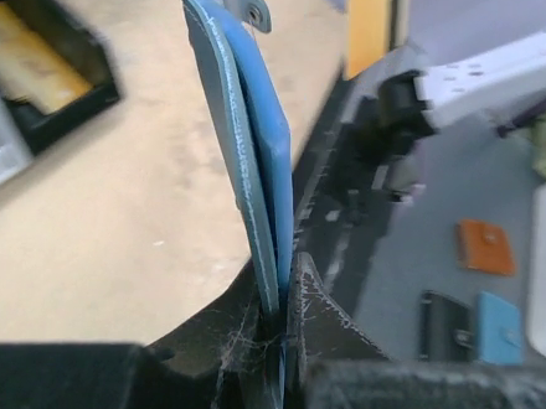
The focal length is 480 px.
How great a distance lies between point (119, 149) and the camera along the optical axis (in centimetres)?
53.8

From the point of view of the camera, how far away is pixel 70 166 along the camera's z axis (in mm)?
507

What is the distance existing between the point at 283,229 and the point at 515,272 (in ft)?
2.53

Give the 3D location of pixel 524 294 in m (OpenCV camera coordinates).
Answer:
(0.405, 0.145, 0.752)

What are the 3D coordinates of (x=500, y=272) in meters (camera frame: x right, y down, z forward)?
(0.352, 0.105, 0.723)

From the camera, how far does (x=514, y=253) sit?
781 mm

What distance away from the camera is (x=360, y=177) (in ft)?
2.22

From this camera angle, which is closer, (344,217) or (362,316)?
(362,316)

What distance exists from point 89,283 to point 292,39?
1.521 feet

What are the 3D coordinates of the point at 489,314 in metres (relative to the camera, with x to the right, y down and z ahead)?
(0.311, 0.158, 0.676)

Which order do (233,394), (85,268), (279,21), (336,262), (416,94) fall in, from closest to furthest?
(233,394), (85,268), (416,94), (336,262), (279,21)

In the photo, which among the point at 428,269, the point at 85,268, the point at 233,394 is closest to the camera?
the point at 233,394

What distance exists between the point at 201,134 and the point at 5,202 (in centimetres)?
22.2

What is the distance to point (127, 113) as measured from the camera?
55.8cm

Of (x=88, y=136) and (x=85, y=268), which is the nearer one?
(x=85, y=268)

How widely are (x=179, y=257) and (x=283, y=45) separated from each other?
0.37 metres

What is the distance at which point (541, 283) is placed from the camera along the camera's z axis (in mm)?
745

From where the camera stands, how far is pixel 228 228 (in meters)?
0.57

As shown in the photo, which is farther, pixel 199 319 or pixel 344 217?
pixel 344 217

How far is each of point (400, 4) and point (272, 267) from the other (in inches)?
6.75

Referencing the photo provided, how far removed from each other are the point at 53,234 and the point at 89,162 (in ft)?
0.28

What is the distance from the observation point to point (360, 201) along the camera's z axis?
66.3 centimetres

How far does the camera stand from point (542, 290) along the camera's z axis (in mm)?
735
